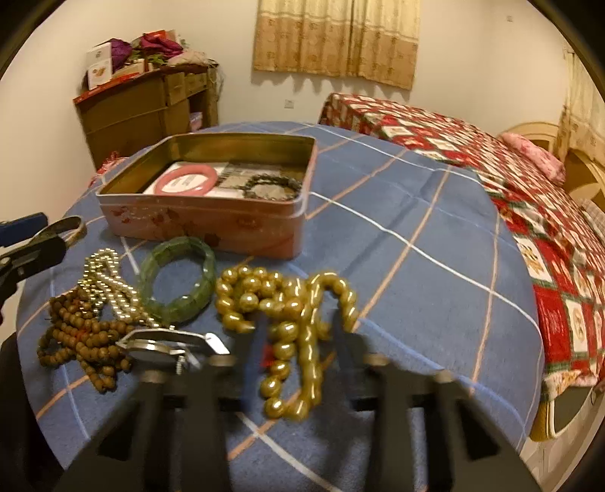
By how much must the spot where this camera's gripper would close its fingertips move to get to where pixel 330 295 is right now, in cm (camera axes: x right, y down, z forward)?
(2.2, -1.2, 2.0)

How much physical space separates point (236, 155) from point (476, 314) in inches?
12.06

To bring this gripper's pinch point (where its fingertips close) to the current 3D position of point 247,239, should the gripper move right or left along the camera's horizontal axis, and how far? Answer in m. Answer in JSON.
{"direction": "left", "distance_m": 0.035}

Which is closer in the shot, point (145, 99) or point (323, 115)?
point (145, 99)

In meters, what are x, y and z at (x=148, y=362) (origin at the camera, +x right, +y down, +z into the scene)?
(-0.084, 0.060, 0.104)

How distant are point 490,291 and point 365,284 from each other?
0.118 m

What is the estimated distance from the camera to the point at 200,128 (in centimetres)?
156.3

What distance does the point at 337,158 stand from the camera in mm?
307

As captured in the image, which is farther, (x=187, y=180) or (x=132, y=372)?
(x=187, y=180)

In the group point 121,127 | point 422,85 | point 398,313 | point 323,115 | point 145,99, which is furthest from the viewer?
point 422,85

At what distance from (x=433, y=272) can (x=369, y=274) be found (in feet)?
0.192

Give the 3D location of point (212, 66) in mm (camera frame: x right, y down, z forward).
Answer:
(-675, -1553, 1310)

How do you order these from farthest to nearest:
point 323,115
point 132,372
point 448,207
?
point 323,115 > point 448,207 > point 132,372

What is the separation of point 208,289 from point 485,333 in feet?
0.643

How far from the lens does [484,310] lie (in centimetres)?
13.3

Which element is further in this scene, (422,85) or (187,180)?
(422,85)

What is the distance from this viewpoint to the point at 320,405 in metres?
0.100

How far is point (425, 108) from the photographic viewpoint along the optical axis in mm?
1790

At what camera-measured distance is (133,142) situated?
0.883 metres

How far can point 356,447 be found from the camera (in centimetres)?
8.2

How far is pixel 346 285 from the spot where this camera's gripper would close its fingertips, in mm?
41

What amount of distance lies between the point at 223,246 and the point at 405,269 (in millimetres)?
141

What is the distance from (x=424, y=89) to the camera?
1.631m

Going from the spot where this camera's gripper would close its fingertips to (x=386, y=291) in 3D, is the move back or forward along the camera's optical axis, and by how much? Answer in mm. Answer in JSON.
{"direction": "forward", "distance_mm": 24}

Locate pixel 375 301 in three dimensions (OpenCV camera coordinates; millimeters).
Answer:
(54, 29, 147)

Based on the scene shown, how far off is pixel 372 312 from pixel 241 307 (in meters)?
0.082

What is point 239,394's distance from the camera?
0.062 metres
